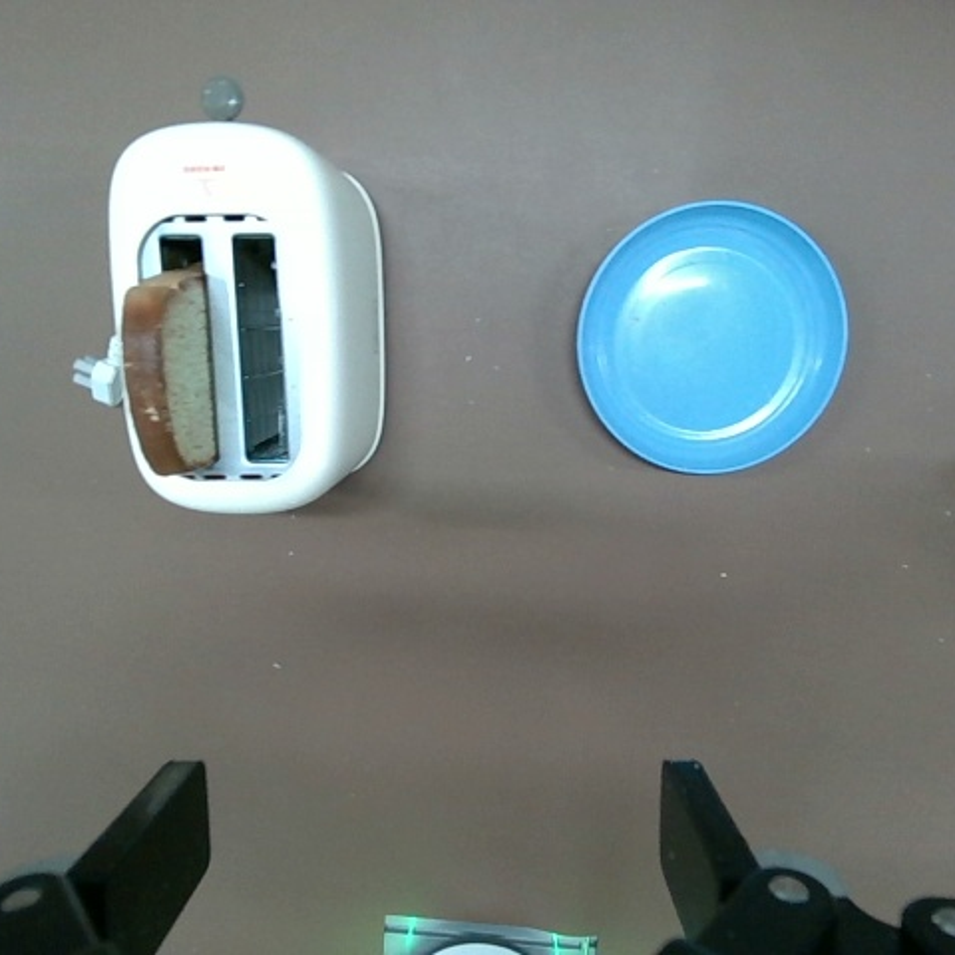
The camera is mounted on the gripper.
**Question:** Determine the left-right offset of the toaster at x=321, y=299 from the fingertips. Answer in centimetres. Format: JSON Positive means right.
**Answer:** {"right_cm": -8}

**Question:** Vertical offset of the toaster w.r.t. gripper axis, end-effector frame. Answer in centimetres. Format: JSON Use signs: + is up.
**Answer:** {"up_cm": 14}

**Question:** i need the depth for the toaster
Answer in centimetres. Format: JSON
**Answer:** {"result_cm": 43}

